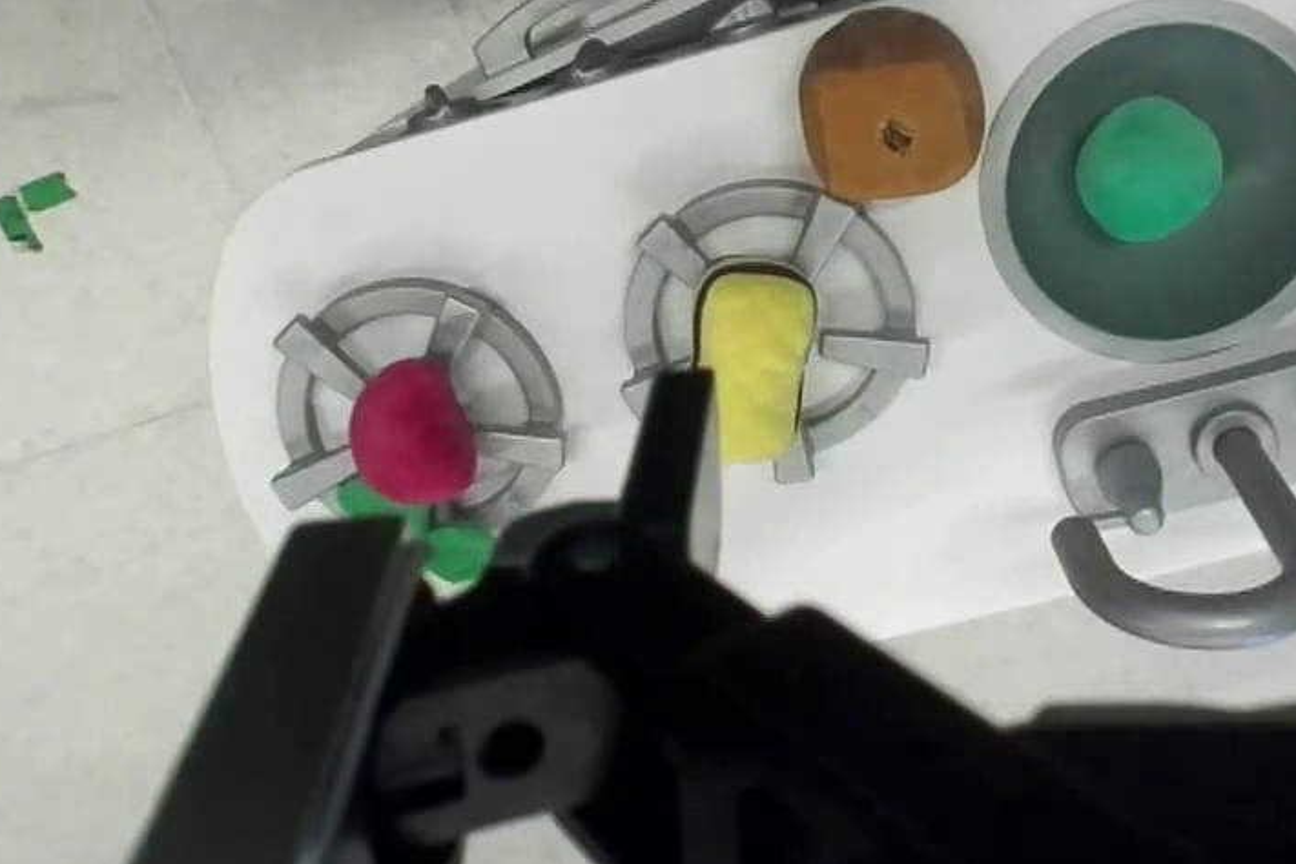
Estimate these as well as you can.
Input: Is the green ball @ (1151, 172)'s width under 3 centimeters?
Output: no
Input: Please identify which of the faucet @ (1205, 618) and the grey sink @ (1140, 307) is nearest the camera. Answer in a sentence.
Output: The closer one is the faucet.
